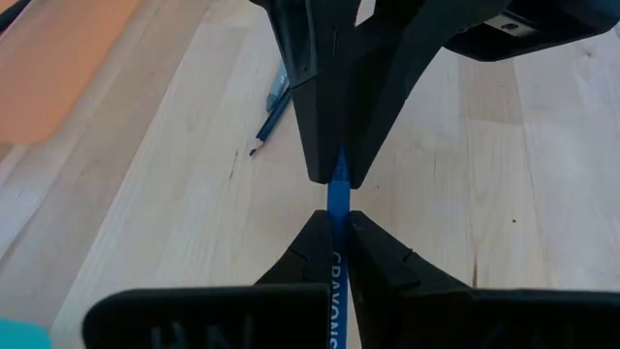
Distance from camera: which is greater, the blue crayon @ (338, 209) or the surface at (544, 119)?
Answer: The surface at (544, 119).
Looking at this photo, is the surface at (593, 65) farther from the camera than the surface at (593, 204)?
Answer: Yes.
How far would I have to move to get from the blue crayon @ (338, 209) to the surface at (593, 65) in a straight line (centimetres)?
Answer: Approximately 29.9 cm.
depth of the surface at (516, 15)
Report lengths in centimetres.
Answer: Approximately 13.0 cm.
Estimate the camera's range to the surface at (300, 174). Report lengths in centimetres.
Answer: Approximately 22.1 cm.
